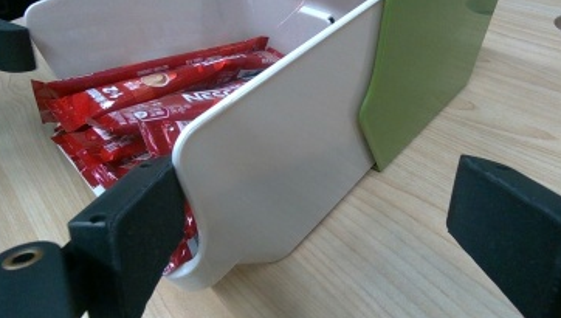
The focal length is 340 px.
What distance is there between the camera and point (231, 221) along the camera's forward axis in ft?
0.348

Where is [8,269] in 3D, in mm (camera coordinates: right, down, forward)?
(-46, 19, 57)

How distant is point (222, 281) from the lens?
0.575 feet

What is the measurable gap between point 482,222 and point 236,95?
0.228 feet

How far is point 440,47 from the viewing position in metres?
0.180

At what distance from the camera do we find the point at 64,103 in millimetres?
167

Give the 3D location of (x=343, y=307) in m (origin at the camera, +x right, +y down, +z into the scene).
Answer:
(0.030, 0.071, 0.160)

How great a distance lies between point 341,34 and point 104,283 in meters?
0.100

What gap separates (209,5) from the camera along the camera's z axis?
0.214m

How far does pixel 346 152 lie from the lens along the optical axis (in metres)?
0.167

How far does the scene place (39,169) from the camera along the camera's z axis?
9.79 inches

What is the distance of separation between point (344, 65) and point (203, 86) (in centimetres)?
10.1

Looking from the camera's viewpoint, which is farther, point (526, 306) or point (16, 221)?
point (16, 221)

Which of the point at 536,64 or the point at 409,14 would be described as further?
the point at 536,64

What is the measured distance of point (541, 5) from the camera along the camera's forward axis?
33.3 centimetres

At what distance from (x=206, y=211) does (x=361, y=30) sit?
85mm

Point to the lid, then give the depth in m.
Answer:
(426,48), 0.168 m

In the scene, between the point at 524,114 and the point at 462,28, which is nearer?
the point at 462,28
